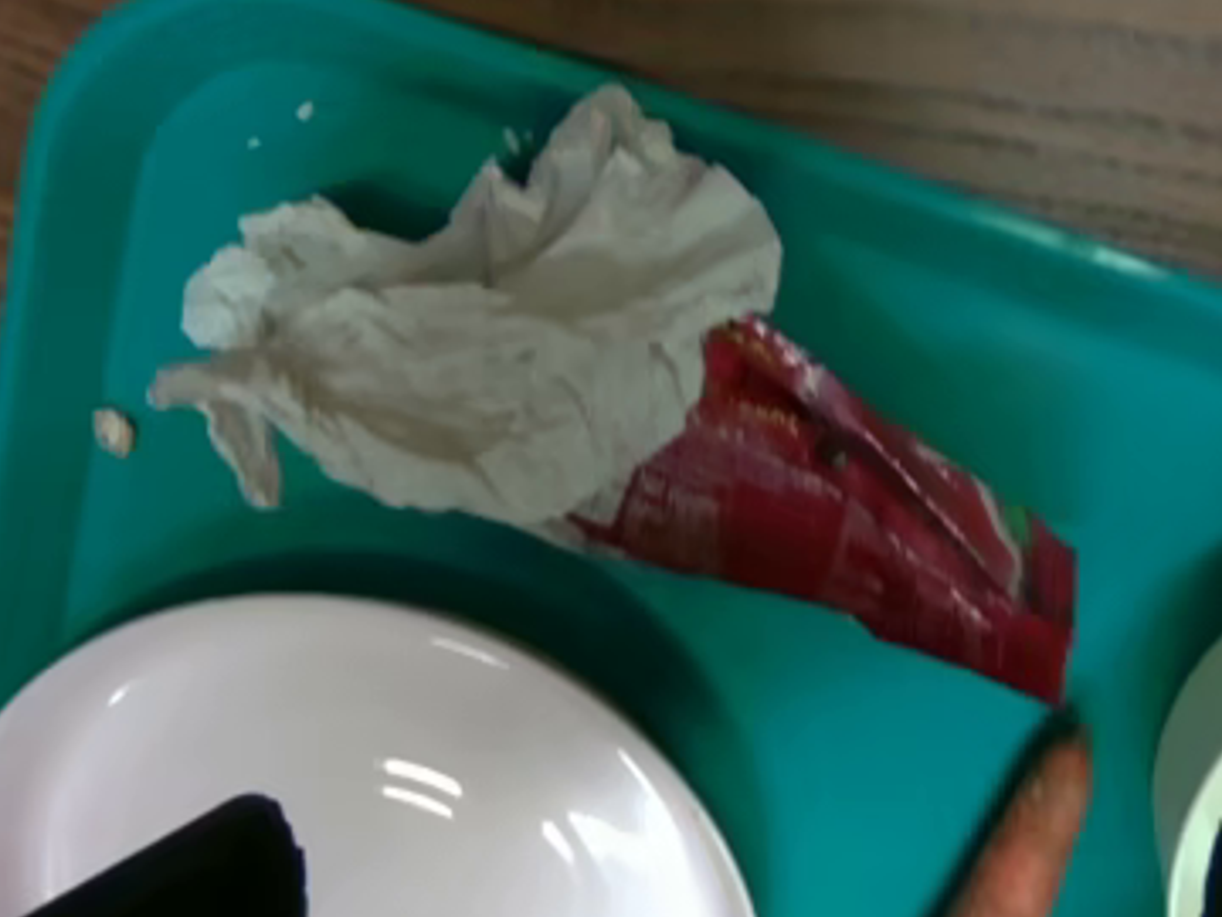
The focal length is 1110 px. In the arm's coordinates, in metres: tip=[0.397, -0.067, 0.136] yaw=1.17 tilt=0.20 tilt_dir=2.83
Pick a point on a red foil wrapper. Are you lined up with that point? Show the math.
Red foil wrapper: pixel (795, 500)
Spot straight below the gripper: (764, 484)
Offset right in the picture ≈ 0.006 m
Offset up in the picture ≈ -0.004 m
Picture right, in the arm's axes = (cos(yaw), sin(yaw)) = (cos(1.17), sin(1.17)) = (0.390, 0.921)
Picture up, in the arm's axes = (-sin(yaw), cos(yaw)) = (-0.921, 0.390)
Move = offset right × picture right + offset up × picture up = 0.006 × (0.390, 0.921) + (-0.004) × (-0.921, 0.390) = (0.006, 0.004) m
New position = tip + move = (0.397, -0.067) + (0.006, 0.004) = (0.403, -0.063) m
Distance to move = √(0.006² + 0.004²) = 0.007 m
Lined up (within 0.02 m)? 0.007 < 0.02, so yes
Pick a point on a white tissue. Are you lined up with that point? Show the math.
White tissue: pixel (470, 361)
Spot straight below the gripper: (764, 484)
Offset right in the picture ≈ -0.048 m
Offset up in the picture ≈ 0.027 m
Picture right, in the arm's axes = (cos(yaw), sin(yaw)) = (cos(1.17), sin(1.17)) = (0.390, 0.921)
Picture up, in the arm's axes = (-sin(yaw), cos(yaw)) = (-0.921, 0.390)
Move = offset right × picture right + offset up × picture up = -0.048 × (0.390, 0.921) + 0.027 × (-0.921, 0.390) = (-0.044, -0.034) m
New position = tip + move = (0.397, -0.067) + (-0.044, -0.034) = (0.353, -0.101) m
Distance to move = √((-0.044)² + (-0.034)²) = 0.056 m
Lined up (within 0.02 m)? 0.056 ≥ 0.02, so no
